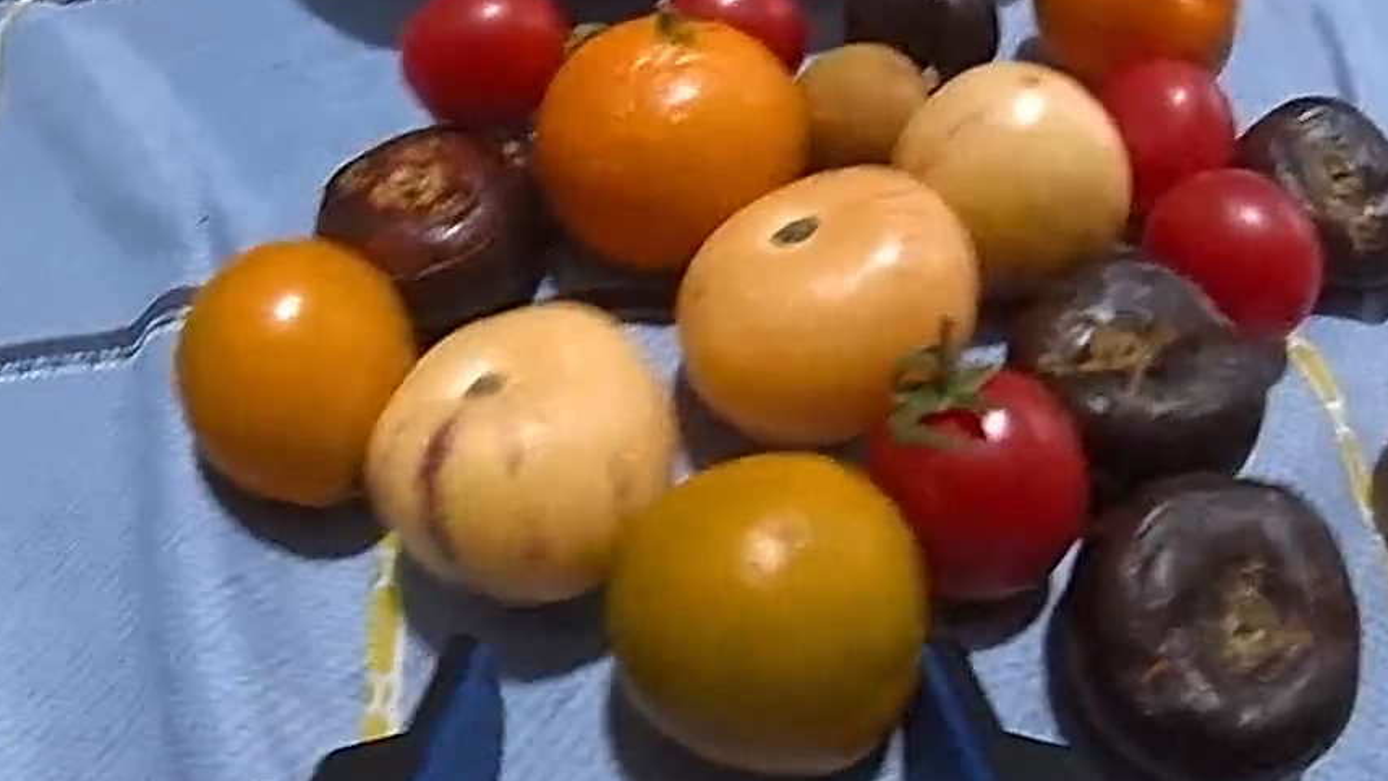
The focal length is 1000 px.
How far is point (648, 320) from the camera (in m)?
0.168
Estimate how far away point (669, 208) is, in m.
0.152
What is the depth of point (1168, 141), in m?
0.162
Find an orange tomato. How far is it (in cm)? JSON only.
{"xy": [768, 613], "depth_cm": 10.0}
